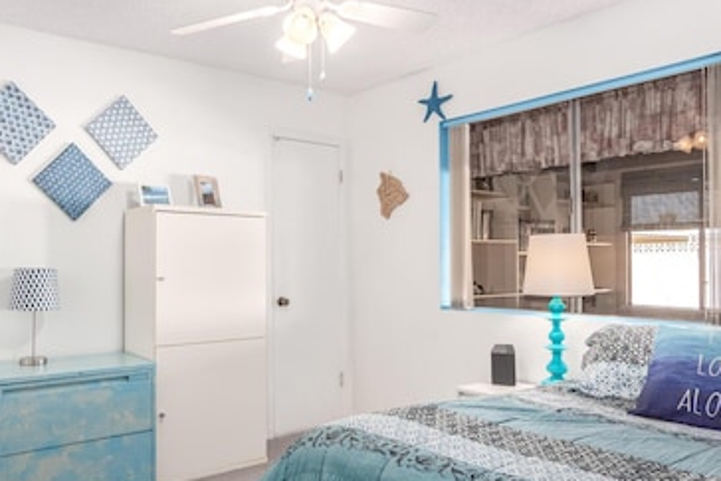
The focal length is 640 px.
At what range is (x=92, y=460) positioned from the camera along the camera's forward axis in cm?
294

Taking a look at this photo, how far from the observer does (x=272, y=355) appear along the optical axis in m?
4.28

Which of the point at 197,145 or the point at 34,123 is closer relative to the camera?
the point at 34,123

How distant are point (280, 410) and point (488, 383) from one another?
1428 millimetres

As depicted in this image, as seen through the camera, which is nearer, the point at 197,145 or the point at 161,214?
the point at 161,214

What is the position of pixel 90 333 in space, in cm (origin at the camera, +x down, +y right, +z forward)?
(53, -154, 342)

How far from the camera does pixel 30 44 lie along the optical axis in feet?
10.7

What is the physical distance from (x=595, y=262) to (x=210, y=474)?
7.89 feet

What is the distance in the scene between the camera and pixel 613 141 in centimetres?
352

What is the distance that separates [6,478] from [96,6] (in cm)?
228

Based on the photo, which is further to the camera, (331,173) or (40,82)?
(331,173)

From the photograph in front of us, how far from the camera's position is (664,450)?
1.83 m

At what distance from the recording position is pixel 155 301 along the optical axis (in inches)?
129

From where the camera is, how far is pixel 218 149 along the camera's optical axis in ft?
13.3

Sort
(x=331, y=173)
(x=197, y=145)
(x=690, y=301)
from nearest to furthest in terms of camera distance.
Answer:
(x=690, y=301) < (x=197, y=145) < (x=331, y=173)

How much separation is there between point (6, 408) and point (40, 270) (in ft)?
2.23

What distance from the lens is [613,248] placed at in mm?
3543

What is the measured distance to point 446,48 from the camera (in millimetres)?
3929

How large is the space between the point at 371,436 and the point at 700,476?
0.79 m

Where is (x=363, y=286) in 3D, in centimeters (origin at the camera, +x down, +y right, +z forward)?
(33, 0, 464)

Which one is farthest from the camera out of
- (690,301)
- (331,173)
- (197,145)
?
(331,173)

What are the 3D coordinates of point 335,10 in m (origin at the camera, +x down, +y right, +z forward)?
(-0.86, -0.10, 2.43)

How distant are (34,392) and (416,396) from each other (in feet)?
7.85
